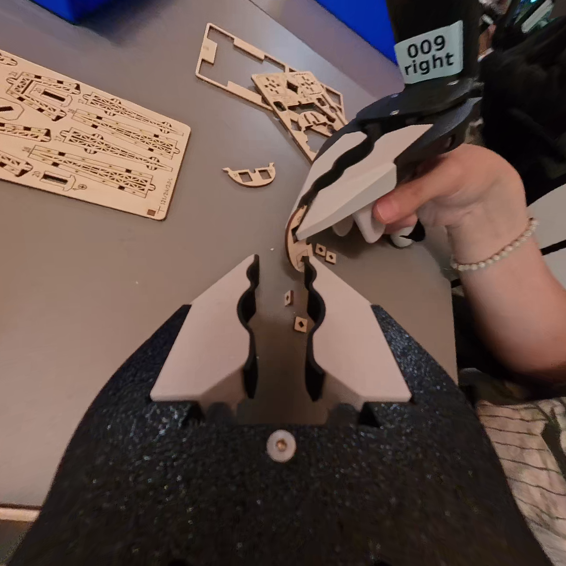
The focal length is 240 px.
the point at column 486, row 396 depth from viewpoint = 0.240 m
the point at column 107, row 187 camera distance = 0.145 m
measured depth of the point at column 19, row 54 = 0.154 m
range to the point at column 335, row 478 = 0.045 m
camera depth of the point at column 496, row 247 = 0.210 m
